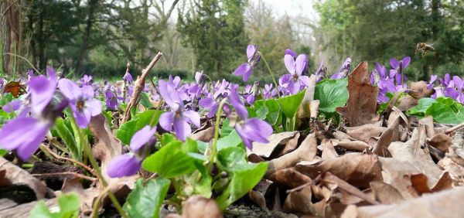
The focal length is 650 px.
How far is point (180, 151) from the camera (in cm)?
22.8
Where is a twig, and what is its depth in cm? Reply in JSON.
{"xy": [139, 88], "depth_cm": 33.1}
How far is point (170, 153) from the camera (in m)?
0.227
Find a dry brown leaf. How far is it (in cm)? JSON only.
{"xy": [346, 168], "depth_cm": 25.4}
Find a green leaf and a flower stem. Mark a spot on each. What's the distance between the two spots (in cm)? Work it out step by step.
Green leaf: pixel (238, 175), depth ≈ 22.5 cm
Flower stem: pixel (216, 134), depth ≈ 22.8 cm
Gap across the image ≈ 1.6 cm
Depth gap = 22.8 - 22.5 = 0.3 cm
Straight-line distance = sqrt(gap across the image^2 + depth gap^2) = sqrt(1.6^2 + 0.3^2) = 1.6 cm
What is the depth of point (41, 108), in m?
0.201
